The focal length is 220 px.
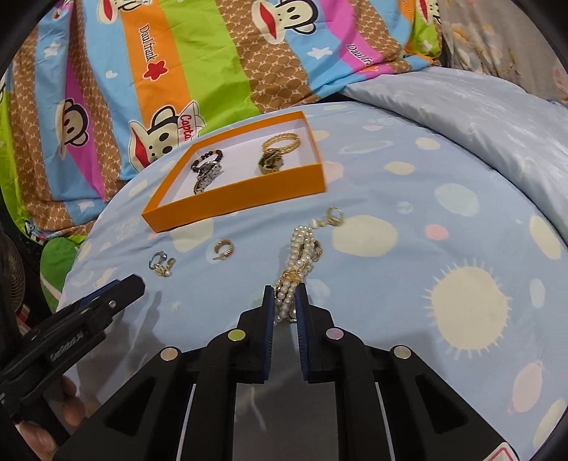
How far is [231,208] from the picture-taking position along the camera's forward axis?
21.3cm

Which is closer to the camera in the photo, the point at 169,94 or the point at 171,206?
the point at 171,206

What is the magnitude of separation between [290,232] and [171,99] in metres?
0.498

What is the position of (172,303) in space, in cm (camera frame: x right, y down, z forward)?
(-9.5, 5.3, 16.0)

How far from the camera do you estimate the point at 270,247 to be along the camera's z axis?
17.3 centimetres

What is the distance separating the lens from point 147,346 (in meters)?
0.136

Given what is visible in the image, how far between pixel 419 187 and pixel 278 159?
164 millimetres

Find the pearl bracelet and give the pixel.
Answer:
[300, 259]

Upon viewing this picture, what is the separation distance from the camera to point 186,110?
0.425m

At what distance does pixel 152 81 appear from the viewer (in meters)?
0.372

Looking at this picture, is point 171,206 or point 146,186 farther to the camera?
point 146,186

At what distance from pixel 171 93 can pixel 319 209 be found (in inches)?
19.94

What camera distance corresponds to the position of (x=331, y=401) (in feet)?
0.297

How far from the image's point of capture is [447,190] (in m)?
0.163

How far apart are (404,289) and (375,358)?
6.9 cm

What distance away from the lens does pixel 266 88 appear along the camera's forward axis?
423 millimetres

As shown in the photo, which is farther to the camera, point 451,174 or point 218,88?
point 218,88

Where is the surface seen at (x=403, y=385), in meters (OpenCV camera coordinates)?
(0.036, 0.045, 0.049)

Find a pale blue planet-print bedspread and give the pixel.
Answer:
(426, 199)
